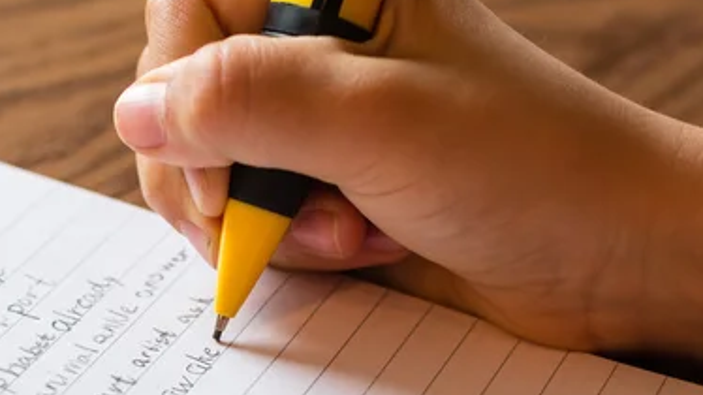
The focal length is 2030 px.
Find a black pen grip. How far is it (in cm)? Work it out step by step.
Position in the image: (269, 189)
Edge pixels: (230, 181), (309, 192)
Size in the image = sqrt((309 - 230)^2 + (192 - 181)^2) = 80 px
Actual size ≈ 1.2 cm
Distance from the camera = focal length * actual size / size in the image = 2030 * 1.2 / 80 = 30.4 cm
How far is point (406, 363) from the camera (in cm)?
30.3
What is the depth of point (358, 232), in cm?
31.3
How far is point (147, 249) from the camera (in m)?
0.327
